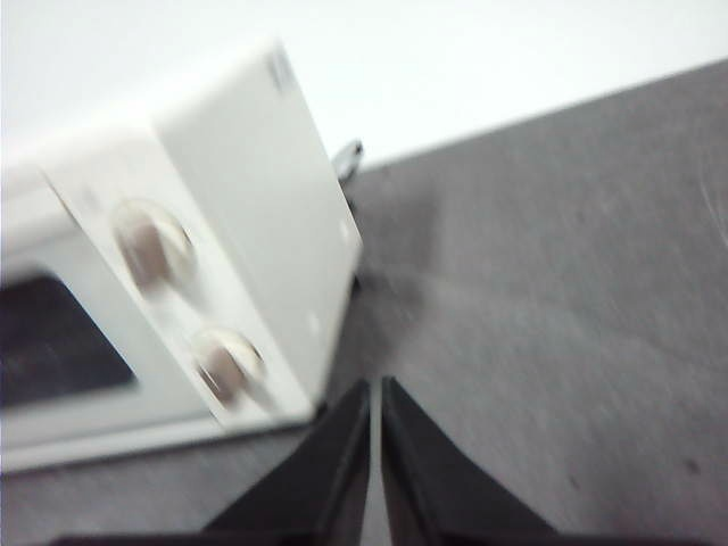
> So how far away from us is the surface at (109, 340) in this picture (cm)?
29.2cm.
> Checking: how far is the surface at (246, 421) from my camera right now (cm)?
30.8cm.
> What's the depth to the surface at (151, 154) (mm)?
222mm.
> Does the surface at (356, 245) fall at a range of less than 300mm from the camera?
No.
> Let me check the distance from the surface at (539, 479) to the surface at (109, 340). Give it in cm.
24.1cm.
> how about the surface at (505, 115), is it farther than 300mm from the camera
Yes.
